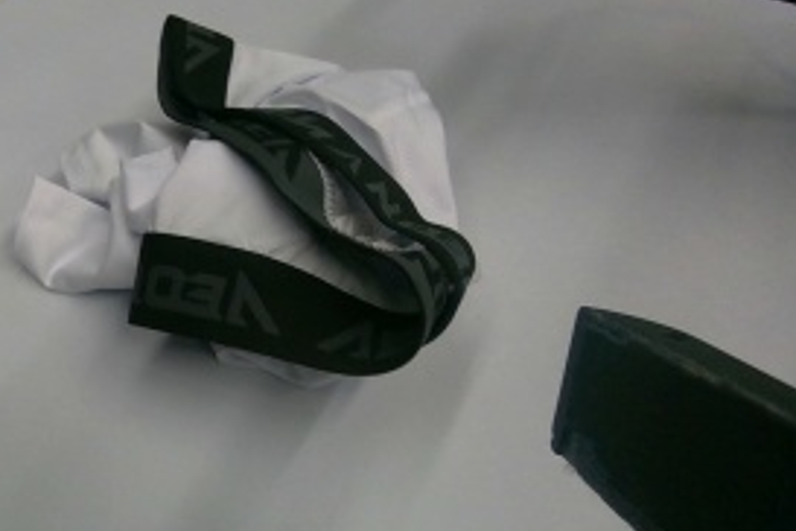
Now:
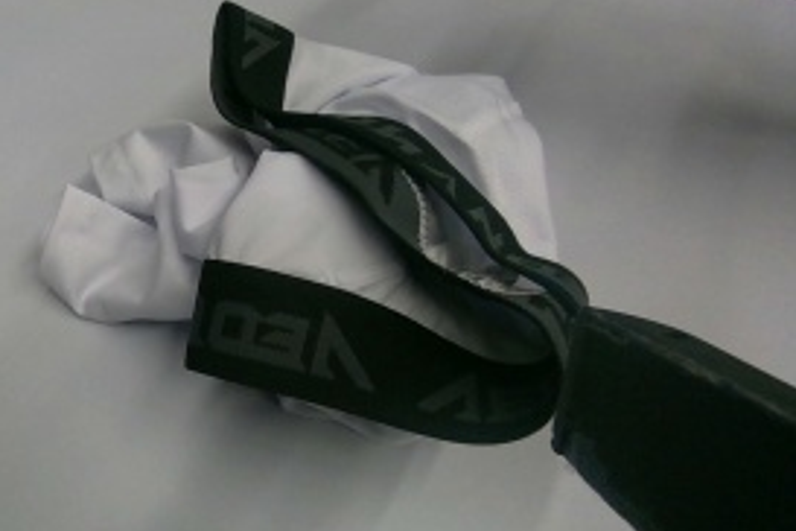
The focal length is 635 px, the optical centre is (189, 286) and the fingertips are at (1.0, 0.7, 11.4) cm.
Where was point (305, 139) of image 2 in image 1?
[228, 129]
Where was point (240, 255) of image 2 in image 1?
[170, 227]
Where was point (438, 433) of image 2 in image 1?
[333, 367]
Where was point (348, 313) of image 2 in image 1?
[260, 272]
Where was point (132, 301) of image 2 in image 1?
[90, 273]
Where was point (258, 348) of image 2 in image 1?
[184, 303]
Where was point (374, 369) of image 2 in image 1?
[280, 316]
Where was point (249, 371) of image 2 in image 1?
[177, 322]
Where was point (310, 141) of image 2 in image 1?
[232, 130]
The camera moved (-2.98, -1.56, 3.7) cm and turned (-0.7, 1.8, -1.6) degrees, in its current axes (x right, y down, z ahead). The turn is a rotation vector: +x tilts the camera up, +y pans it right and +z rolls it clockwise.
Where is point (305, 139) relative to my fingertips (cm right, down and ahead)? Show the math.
In image 1: (228, 129)
Lens distortion: small
Without the rotation = (228, 129) rotated by (0.7, -1.8, 1.6) degrees = (213, 122)
Disparity in x = 213 − 305 = -92 px
Pixels from centre = 213 − 189 = 24 px
Depth = (focal length × move right − pixels from centre × move ahead) ÷ disparity = (635 × (-2.98) − 24 × 3.7) ÷ (-92) = (-1892.3 − 88.8) ÷ (-92) = -1981.1 ÷ (-92) = 21.5 cm
Right of the camera = (x − centre x) × depth ÷ focal length = (305 − 189) × 21.5 ÷ 635 = 3.9 cm
Down from the camera = (y − centre y) × depth ÷ focal length = (139 − 286) × 21.5 ÷ 635 = -5.0 cm
From the fingertips = (right, down, depth) − fingertips = (3.9, -5.0, 21.5) − (1.0, 0.7, 11.4) = (2.9, -5.7, 10.1) cm
Between the fingers? no
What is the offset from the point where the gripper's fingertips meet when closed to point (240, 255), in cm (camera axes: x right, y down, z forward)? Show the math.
In image 1: (170, 227)
Lens distortion: small
Without the rotation = (170, 227) rotated by (0.7, -1.8, 1.6) degrees = (152, 218)
Disparity in x = 152 − 240 = -88 px
Pixels from centre = 152 − 189 = -37 px
Depth = (focal length × move right − pixels from centre × move ahead) ÷ disparity = (635 × (-2.98) − (-37) × 3.7) ÷ (-88) = (-1892.3 − (-136.9)) ÷ (-88) = -1755.4 ÷ (-88) = 19.9 cm
Right of the camera = (x − centre x) × depth ÷ focal length = (240 − 189) × 19.9 ÷ 635 = 1.6 cm
Down from the camera = (y − centre y) × depth ÷ focal length = (255 − 286) × 19.9 ÷ 635 = -1.0 cm
From the fingertips = (right, down, depth) − fingertips = (1.6, -1.0, 19.9) − (1.0, 0.7, 11.4) = (0.6, -1.7, 8.5) cm
Between the fingers? no
